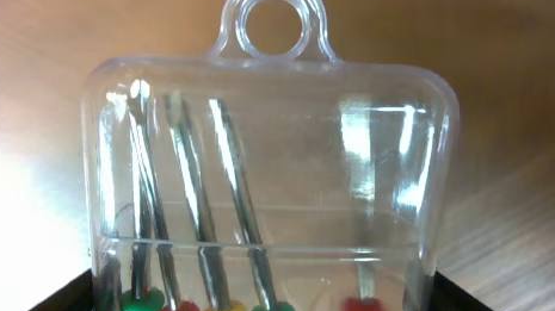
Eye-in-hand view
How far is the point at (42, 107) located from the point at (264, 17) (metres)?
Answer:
Roughly 0.110 metres in a straight line.
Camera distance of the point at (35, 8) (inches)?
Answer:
It's about 6.6 inches away.
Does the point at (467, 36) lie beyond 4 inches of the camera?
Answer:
yes
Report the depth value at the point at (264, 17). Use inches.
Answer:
It's roughly 6.5 inches from the lens.
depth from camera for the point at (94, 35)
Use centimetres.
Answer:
Estimated at 16.9 centimetres.
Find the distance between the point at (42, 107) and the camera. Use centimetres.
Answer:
Its depth is about 17.3 centimetres.
